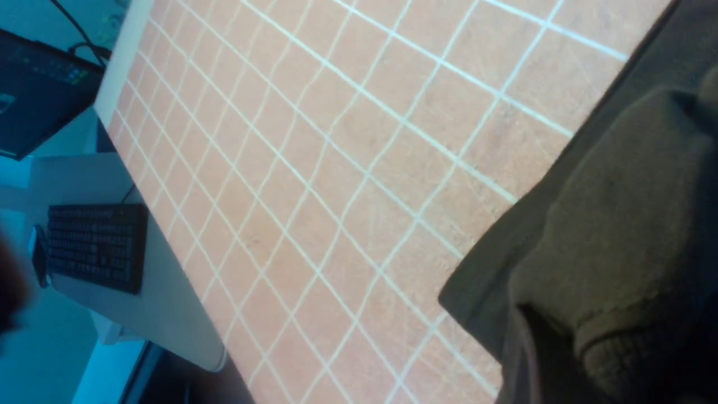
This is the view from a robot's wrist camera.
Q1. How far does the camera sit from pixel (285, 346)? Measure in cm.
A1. 35.8cm.

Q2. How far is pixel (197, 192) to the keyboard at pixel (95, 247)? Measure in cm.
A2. 59.6cm.

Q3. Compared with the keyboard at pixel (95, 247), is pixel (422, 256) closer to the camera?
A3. Yes.

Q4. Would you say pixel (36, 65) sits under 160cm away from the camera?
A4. Yes.

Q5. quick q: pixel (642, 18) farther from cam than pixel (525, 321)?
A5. Yes.

